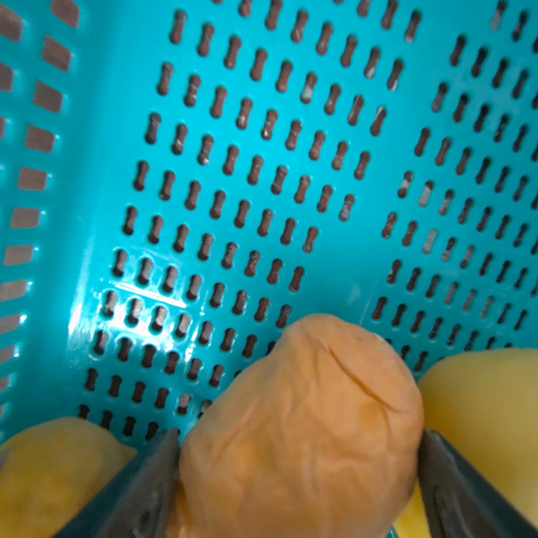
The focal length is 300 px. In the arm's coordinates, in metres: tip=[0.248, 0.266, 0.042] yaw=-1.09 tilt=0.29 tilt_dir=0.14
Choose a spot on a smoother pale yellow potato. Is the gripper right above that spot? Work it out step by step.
Smoother pale yellow potato: at (527, 418)
Going straight down, the gripper lands at: (297, 443)
Offset right in the image ~ 0.066 m
Offset up in the image ~ 0.013 m
Image right, in the arm's axes = (cos(yaw), sin(yaw)) = (cos(-1.09), sin(-1.09)) = (0.462, -0.887)
Image up, in the arm's axes = (-sin(yaw), cos(yaw)) = (0.887, 0.462)
Move = offset right * image right + offset up * image up = 0.066 * (0.462, -0.887) + 0.013 * (0.887, 0.462) = (0.042, -0.053) m
Goal = tip + move = (0.248, 0.266) + (0.042, -0.053) = (0.290, 0.213) m
Length of the move = sqrt(0.042**2 + (-0.053)**2) = 0.068 m
Lined up (within 0.02 m)? 0.068 >= 0.02, so no
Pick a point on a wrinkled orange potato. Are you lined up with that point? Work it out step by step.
Wrinkled orange potato: at (303, 400)
Going straight down, the gripper lands at: (297, 443)
Offset right in the image ~ 0.000 m
Offset up in the image ~ 0.022 m
Image right, in the arm's axes = (cos(yaw), sin(yaw)) = (cos(-1.09), sin(-1.09)) = (0.462, -0.887)
Image up, in the arm's axes = (-sin(yaw), cos(yaw)) = (0.887, 0.462)
Move = offset right * image right + offset up * image up = 0.000 * (0.462, -0.887) + 0.022 * (0.887, 0.462) = (0.020, 0.010) m
Goal = tip + move = (0.248, 0.266) + (0.020, 0.010) = (0.268, 0.276) m
Length of the move = sqrt(0.020**2 + 0.010**2) = 0.022 m
Lined up (within 0.02 m)? 0.022 >= 0.02, so no
